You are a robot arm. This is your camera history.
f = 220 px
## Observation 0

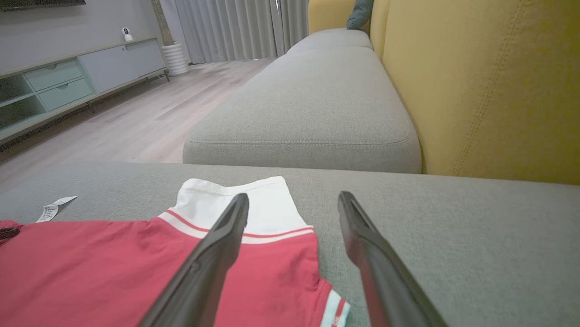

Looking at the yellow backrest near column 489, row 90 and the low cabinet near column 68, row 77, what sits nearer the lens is the yellow backrest.
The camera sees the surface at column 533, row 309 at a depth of 14.0 cm.
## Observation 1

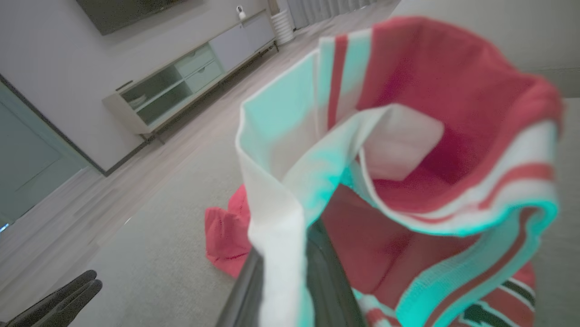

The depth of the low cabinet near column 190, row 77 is 204.4 cm.
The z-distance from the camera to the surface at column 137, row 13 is 182.9 cm.
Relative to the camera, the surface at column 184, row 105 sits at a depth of 203.9 cm.
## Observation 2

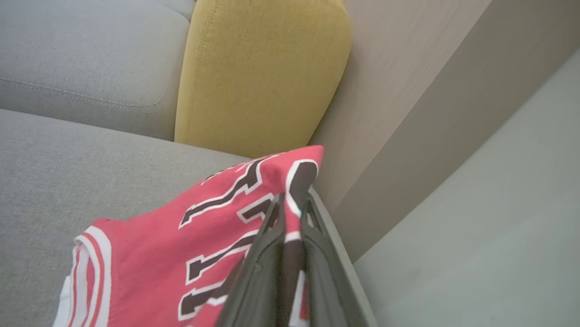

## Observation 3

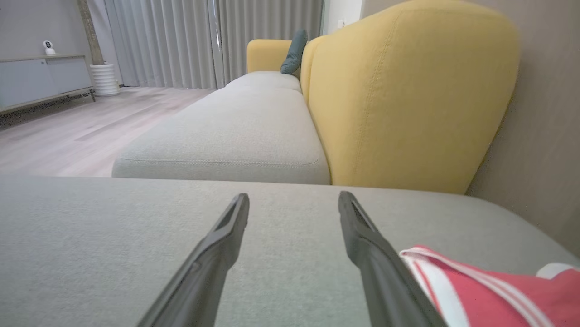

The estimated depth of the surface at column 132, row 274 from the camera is 20.2 cm.
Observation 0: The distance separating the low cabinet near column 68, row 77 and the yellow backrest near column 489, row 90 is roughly 260.3 cm.
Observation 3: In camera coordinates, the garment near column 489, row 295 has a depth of 15.0 cm.
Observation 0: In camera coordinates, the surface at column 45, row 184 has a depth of 37.2 cm.
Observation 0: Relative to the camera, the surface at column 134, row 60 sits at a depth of 227.9 cm.
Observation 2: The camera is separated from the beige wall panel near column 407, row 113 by 33.2 cm.
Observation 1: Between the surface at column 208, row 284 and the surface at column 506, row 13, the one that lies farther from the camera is the surface at column 506, row 13.
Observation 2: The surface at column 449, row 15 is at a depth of 28.4 cm.
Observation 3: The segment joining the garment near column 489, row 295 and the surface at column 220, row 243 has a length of 18.8 cm.
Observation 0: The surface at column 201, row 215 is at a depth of 24.5 cm.
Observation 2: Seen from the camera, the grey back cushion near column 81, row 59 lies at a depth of 45.2 cm.
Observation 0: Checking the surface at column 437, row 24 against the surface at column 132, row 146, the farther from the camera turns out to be the surface at column 132, row 146.
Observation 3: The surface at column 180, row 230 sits 25.5 cm from the camera.
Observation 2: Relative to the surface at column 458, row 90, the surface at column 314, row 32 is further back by 6.5 cm.
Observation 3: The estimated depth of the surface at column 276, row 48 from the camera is 235.8 cm.
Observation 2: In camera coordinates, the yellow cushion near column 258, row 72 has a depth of 39.9 cm.
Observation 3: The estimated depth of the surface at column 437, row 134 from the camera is 42.8 cm.
